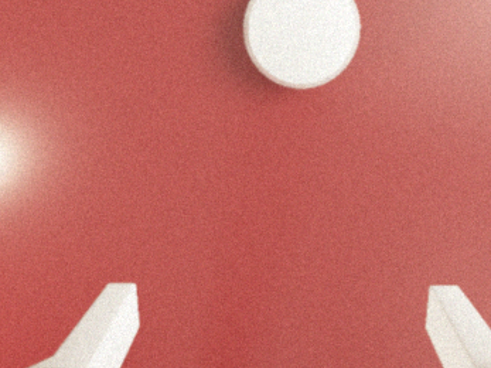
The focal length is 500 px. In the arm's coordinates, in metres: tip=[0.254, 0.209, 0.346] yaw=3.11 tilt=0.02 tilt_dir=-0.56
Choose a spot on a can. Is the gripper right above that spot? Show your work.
Can: pixel (302, 29)
Spot straight below the gripper: (289, 121)
Error right in the image ≈ 0.009 m
Error up in the image ≈ 0.075 m
Image right, in the arm's axes = (cos(yaw), sin(yaw)) = (cos(3.11), sin(3.11)) = (-1.000, 0.032)
Image up, in the arm's axes = (-sin(yaw), cos(yaw)) = (-0.032, -1.000)
Move = error right × image right + error up × image up = 0.009 × (-1.000, 0.032) + 0.075 × (-0.032, -1.000) = (-0.011, -0.075) m
New position = tip + move = (0.254, 0.209) + (-0.011, -0.075) = (0.243, 0.134) m
Length of the move = √((-0.011)² + (-0.075)²) = 0.076 m
Lined up (within 0.02 m)? 0.076 ≥ 0.02, so no
